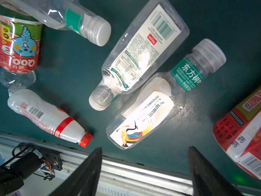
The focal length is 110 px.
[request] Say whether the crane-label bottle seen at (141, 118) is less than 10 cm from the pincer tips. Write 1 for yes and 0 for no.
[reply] 1
